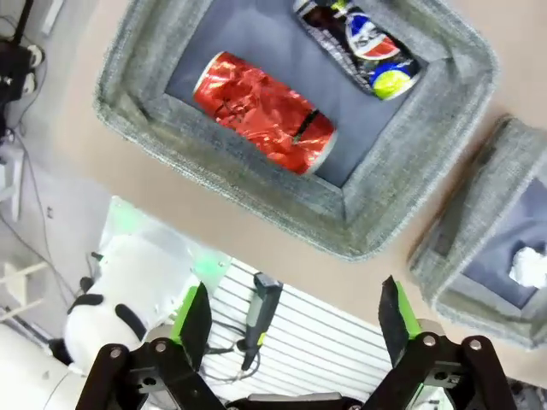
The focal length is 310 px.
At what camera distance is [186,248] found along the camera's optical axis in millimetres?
525

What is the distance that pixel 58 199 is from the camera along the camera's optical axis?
1362 mm

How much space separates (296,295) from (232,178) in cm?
35.6

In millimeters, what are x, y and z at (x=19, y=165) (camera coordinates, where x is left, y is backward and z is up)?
(1468, -1311, 251)

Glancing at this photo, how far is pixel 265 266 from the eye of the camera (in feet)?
1.188

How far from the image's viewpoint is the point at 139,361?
0.088 metres

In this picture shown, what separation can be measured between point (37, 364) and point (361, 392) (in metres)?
0.705

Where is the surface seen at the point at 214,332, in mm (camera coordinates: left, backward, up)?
(127, -593, -252)

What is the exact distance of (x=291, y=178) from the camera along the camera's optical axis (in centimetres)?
30.2

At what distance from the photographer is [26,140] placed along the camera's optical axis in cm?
126.2

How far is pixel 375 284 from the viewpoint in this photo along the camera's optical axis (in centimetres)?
35.9

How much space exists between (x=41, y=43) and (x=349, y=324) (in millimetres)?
1739

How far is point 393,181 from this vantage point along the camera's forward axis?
285mm

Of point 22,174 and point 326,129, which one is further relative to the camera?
point 22,174

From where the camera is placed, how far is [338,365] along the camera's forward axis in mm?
619

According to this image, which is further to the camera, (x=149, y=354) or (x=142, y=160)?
(x=142, y=160)

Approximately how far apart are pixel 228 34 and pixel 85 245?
1.582 m

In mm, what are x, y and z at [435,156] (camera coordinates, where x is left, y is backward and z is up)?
(-131, -232, 44)

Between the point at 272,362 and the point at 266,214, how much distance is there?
0.510m

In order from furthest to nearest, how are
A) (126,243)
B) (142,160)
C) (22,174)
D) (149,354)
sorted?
(22,174) → (126,243) → (142,160) → (149,354)

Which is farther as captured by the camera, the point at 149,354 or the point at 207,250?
the point at 207,250

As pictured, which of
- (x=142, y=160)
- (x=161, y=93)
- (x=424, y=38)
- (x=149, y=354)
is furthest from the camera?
(x=142, y=160)

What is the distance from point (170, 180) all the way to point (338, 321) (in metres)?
0.420
